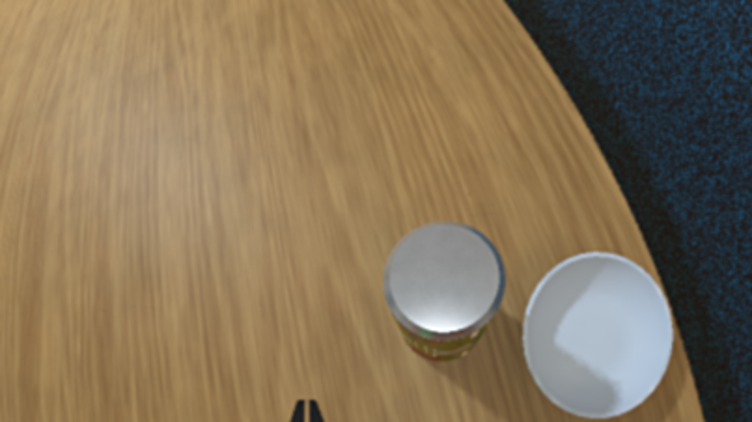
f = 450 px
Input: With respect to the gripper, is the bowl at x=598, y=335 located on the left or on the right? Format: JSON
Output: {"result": "right"}
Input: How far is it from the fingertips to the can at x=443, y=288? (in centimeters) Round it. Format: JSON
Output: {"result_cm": 12}
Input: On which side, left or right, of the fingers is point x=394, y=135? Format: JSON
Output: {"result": "right"}
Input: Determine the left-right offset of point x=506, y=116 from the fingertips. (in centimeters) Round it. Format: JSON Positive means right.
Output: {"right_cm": 19}
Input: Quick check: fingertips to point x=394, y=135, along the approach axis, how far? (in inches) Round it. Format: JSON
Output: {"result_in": 11}
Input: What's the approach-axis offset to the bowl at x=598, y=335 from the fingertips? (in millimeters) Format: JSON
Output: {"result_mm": 158}
